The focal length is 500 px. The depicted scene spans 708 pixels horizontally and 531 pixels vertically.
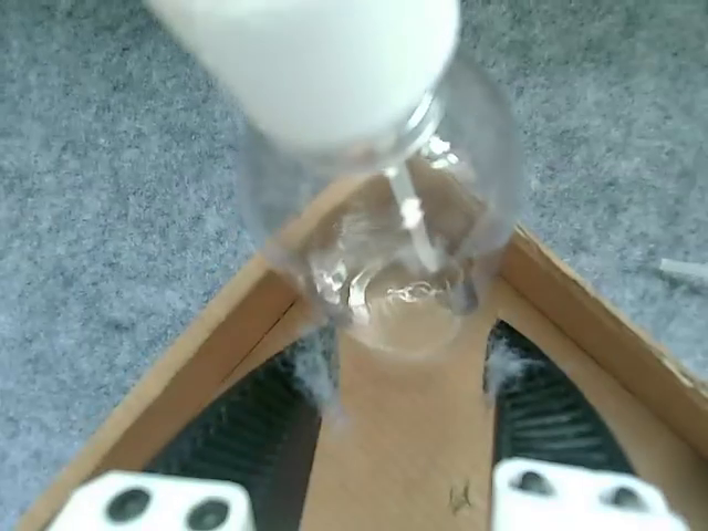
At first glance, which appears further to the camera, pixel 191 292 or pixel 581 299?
pixel 191 292

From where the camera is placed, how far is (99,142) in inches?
6.92

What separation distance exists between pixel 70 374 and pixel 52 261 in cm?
4.0

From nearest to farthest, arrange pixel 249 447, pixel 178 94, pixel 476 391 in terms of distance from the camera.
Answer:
pixel 249 447 < pixel 476 391 < pixel 178 94

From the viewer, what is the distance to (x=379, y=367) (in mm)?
153

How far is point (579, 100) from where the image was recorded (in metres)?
0.146

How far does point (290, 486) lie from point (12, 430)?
137mm

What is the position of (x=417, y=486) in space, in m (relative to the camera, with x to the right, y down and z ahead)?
(0.019, 0.066, 0.150)

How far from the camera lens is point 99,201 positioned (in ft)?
0.573

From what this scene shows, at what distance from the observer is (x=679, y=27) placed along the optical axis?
141mm

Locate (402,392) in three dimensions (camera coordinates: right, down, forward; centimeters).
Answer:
(1.5, 3.9, 15.1)

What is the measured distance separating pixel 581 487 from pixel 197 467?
6.2 centimetres

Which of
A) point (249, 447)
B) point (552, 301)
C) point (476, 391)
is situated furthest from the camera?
point (476, 391)

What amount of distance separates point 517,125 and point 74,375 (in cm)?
16.8

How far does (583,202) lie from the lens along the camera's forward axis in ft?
0.475

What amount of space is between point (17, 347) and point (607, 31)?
0.719 ft

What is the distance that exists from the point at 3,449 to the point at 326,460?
0.119 m

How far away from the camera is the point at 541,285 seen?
4.84 inches

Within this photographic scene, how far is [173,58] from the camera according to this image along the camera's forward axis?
171 millimetres

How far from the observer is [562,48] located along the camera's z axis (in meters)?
0.147

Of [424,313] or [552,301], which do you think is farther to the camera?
[424,313]

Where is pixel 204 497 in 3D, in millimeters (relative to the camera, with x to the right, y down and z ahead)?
(-22, 34, 74)
